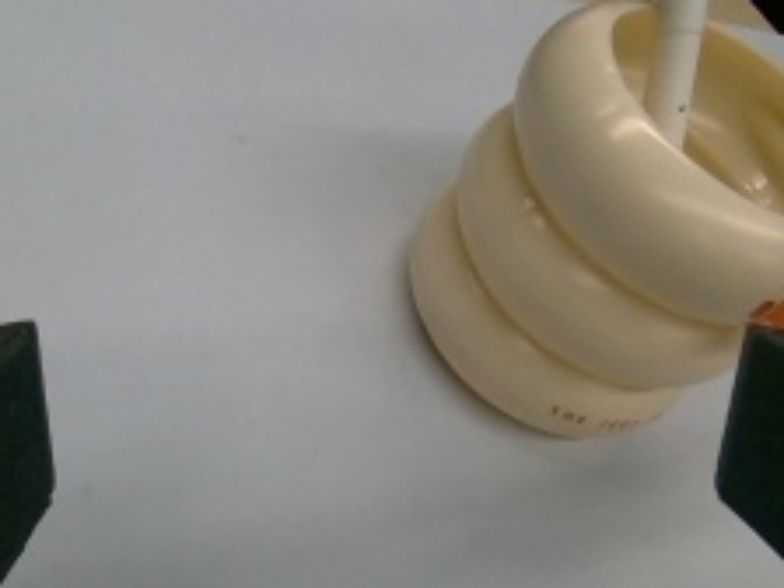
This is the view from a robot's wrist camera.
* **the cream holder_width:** 0.087 meters
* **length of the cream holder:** 0.127 meters
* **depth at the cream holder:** 0.180 meters
